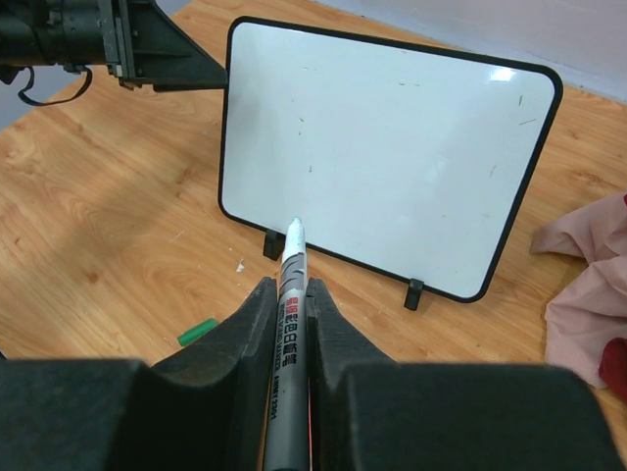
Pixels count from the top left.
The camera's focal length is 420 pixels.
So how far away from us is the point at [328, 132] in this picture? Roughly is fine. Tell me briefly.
Estimated at 39 centimetres.

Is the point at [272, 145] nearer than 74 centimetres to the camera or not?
yep

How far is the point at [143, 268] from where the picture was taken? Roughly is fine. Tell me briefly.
Roughly 48 centimetres.

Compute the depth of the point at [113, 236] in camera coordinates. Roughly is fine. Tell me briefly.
Roughly 51 centimetres from the viewpoint.

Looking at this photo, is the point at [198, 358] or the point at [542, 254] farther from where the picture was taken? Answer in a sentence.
That would be the point at [542, 254].

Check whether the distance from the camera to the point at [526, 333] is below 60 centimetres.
yep

